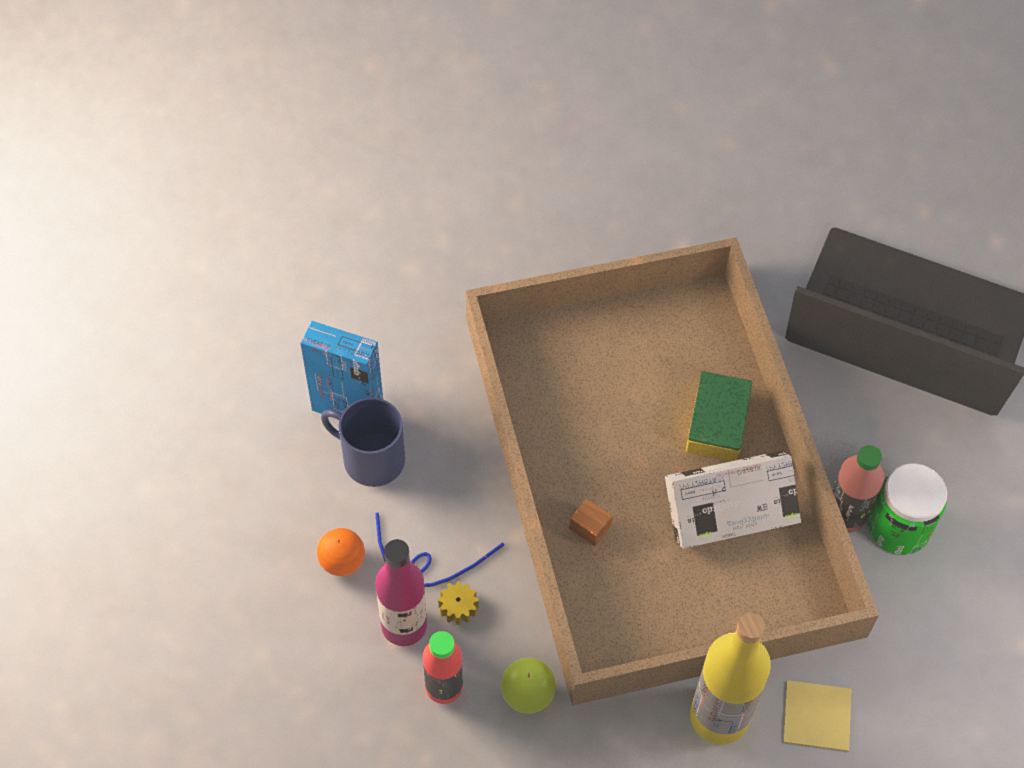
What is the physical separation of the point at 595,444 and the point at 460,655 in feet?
1.342

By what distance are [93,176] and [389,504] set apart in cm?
72.0

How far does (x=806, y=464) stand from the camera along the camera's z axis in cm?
233.0

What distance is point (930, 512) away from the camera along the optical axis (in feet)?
7.304

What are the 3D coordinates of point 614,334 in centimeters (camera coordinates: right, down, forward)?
(14.7, -7.1, 248.5)

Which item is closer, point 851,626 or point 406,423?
point 851,626

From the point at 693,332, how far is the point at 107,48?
41.10 inches

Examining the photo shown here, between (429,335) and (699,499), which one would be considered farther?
(429,335)

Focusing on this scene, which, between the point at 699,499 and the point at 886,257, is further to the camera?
the point at 886,257

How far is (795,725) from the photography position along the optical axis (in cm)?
219.4

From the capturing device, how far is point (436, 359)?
246.3 centimetres

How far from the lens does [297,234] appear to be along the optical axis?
2.568 metres

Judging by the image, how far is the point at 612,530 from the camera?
232.9cm

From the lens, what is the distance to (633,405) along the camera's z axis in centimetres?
242.7

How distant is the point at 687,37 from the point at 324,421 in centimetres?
91.5

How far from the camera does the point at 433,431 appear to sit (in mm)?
2404

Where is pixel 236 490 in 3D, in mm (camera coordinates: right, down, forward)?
(-375, 145, 2354)
